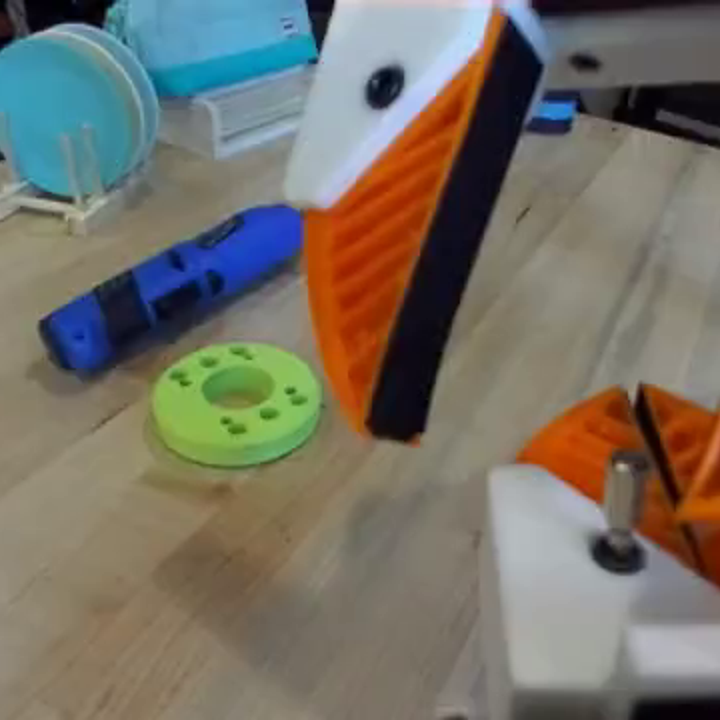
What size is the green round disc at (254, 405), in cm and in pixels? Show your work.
Physical size ≈ 8.7 cm
Edges: (153, 405), (321, 405)
Apparent size = 321 - 153 = 168 px
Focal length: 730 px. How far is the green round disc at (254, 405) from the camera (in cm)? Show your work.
Distance = focal length · physical size / apparent size = 730 · 8.7 / 168 = 37.8 cm
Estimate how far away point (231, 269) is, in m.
0.480
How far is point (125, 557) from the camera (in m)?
0.328
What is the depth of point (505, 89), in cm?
17.0
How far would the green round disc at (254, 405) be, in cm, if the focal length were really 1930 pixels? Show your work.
Distance = focal length · physical size / apparent size = 1930 · 8.7 / 168 = 99.9 cm
